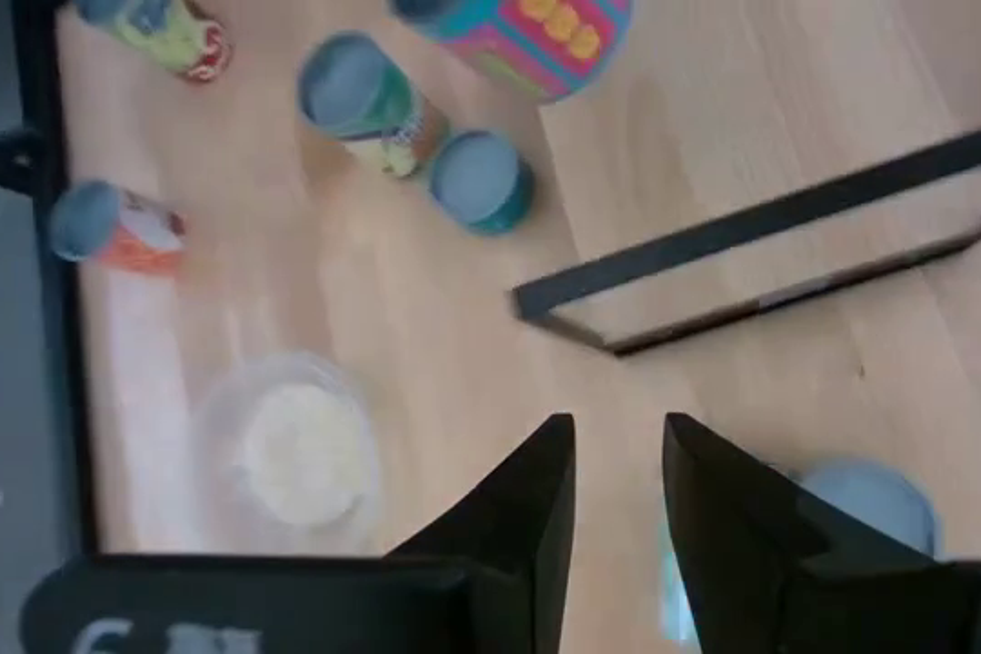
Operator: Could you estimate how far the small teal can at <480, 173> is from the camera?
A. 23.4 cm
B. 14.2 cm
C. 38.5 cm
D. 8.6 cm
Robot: C
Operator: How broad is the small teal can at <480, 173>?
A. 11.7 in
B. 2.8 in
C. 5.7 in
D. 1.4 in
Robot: B
